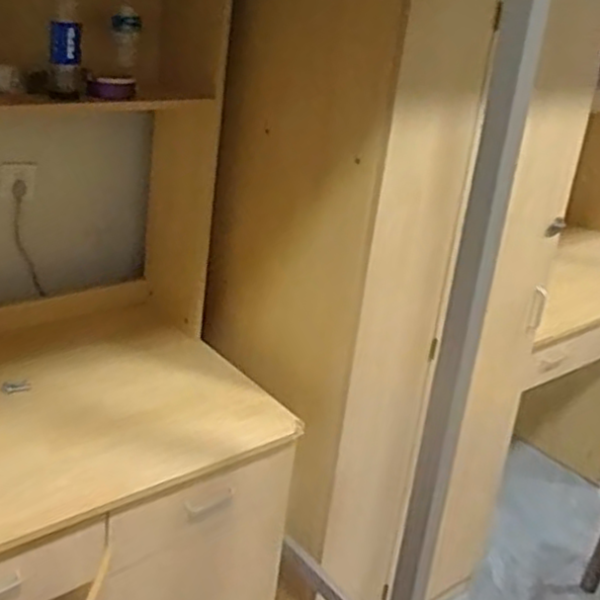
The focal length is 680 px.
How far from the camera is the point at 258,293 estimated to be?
150.4cm

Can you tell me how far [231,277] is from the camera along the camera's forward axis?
152.1 centimetres

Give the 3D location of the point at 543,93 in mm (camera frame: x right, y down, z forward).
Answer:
(465, -411, 1377)

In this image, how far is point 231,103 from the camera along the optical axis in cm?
137.7

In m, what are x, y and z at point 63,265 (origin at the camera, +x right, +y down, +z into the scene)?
(-0.557, -0.080, 1.540)

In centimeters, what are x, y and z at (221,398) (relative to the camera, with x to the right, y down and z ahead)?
(-15.5, 18.0, 133.1)

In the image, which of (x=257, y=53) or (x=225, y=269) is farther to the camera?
(x=225, y=269)

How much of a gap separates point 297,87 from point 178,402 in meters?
0.646

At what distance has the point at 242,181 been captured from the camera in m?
1.419

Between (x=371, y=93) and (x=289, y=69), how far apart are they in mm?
200

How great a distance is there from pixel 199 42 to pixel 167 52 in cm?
7.3

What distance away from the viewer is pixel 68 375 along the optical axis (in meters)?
1.330

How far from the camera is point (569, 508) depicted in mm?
2390

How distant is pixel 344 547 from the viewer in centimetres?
143.9

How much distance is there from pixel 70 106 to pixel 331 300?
2.098 ft

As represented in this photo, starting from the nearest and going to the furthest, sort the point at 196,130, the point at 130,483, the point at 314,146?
the point at 130,483 < the point at 314,146 < the point at 196,130

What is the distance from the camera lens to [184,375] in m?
1.385

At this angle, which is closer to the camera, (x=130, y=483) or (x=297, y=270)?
(x=130, y=483)

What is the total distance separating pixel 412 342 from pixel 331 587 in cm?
49.7

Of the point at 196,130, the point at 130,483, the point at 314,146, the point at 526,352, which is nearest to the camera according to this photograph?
the point at 130,483

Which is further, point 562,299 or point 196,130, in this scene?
point 562,299

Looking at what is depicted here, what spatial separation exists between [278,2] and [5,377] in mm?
907

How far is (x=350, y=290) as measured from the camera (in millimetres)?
1382
